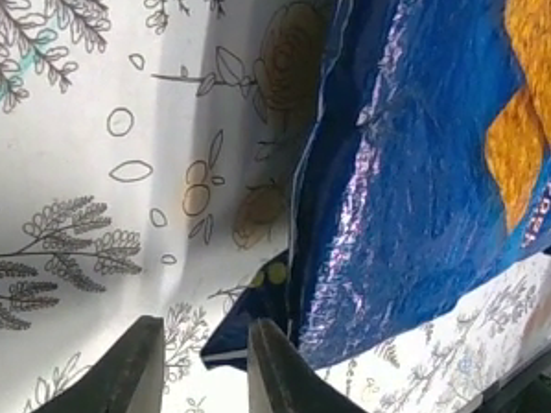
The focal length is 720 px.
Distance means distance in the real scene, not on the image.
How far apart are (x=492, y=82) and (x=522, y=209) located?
6.7 cm

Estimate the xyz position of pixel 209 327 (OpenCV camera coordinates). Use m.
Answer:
(-0.017, 0.031, 0.182)

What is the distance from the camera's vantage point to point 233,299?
0.614 ft

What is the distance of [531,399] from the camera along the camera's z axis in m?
0.53

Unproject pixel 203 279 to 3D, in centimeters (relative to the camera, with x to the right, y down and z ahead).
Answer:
(-1.8, 1.8, 17.3)

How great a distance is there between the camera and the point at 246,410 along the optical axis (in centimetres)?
21.3

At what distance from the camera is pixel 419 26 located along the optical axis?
0.15 meters

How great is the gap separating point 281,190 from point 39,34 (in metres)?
0.09

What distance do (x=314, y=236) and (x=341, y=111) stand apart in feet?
0.09

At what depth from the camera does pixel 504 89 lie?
0.656ft

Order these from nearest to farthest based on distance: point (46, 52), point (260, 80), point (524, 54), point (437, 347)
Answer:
1. point (46, 52)
2. point (260, 80)
3. point (524, 54)
4. point (437, 347)

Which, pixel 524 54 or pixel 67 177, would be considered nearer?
pixel 67 177

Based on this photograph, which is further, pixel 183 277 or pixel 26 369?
pixel 183 277

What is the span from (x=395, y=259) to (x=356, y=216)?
0.03 metres

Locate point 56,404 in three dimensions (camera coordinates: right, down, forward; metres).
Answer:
(-0.030, 0.027, 0.093)

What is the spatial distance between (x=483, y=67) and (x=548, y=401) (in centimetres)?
40.4

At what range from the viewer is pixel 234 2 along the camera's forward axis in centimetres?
15.1

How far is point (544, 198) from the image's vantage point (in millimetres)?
270

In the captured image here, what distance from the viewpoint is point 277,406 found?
0.311 ft

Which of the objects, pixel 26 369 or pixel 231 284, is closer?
pixel 26 369

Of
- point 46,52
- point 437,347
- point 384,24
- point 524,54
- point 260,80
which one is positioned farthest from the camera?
point 437,347

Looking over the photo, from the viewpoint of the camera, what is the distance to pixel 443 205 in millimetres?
189
